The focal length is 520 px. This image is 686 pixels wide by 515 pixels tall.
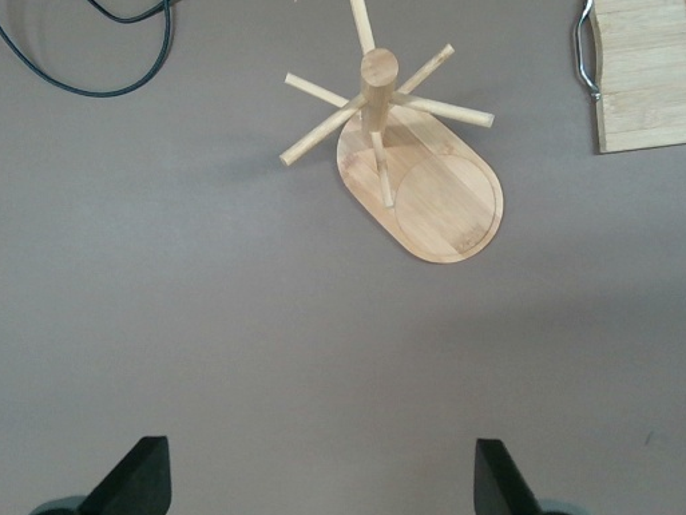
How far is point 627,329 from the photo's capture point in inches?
24.65

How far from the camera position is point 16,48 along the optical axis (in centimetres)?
62.9

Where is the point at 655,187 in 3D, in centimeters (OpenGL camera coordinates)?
(37.7, 8.4, -61.4)

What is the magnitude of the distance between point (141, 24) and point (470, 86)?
0.40m

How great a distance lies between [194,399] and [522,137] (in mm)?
516

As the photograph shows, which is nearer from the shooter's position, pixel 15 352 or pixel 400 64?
pixel 400 64

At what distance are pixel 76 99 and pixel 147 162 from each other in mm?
113

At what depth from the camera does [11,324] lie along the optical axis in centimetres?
65.4

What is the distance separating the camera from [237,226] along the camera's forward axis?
637mm

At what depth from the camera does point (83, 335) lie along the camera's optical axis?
0.65 meters

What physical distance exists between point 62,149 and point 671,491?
87.4 cm

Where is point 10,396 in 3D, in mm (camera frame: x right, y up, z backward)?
(-425, -178, -660)

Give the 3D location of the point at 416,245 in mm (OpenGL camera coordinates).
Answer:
(88, 14, -620)

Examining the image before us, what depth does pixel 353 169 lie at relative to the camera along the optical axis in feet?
2.02

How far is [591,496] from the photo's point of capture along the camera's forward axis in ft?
2.10

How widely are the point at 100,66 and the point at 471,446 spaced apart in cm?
65.0

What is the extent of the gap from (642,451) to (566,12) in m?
0.55

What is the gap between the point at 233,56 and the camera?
62.4 centimetres

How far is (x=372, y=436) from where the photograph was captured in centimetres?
64.7
